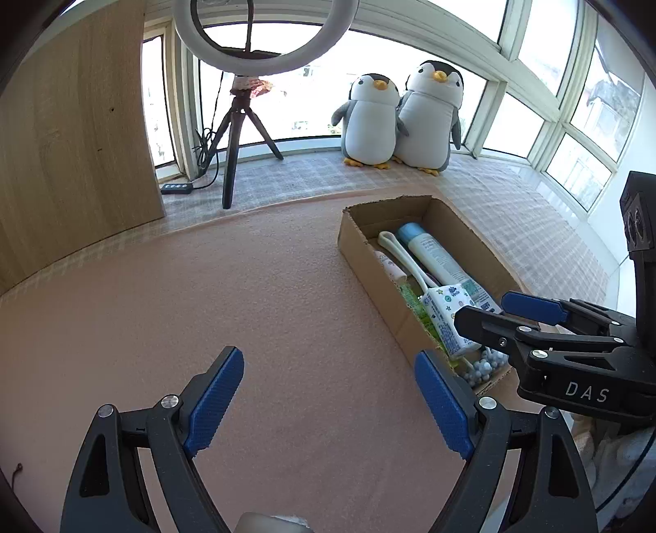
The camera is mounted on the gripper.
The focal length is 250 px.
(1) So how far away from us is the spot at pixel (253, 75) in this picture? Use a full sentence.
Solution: The spot at pixel (253, 75) lies at roughly 259 mm from the camera.
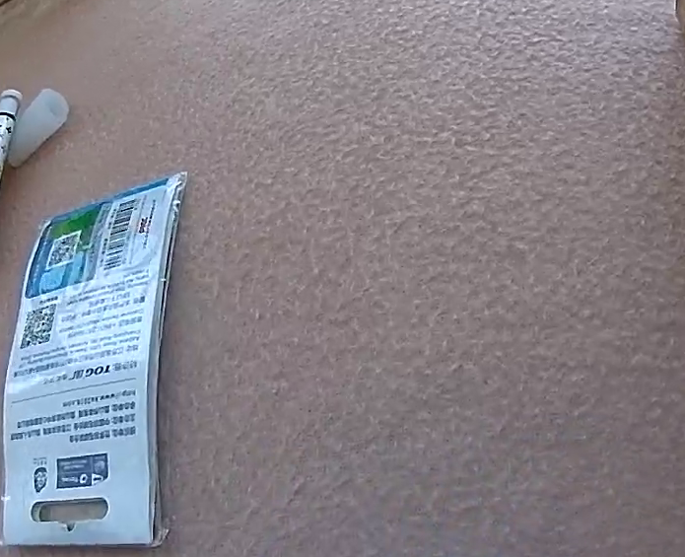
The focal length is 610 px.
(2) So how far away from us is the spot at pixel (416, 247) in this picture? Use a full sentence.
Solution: The spot at pixel (416, 247) lies at roughly 152 mm from the camera.
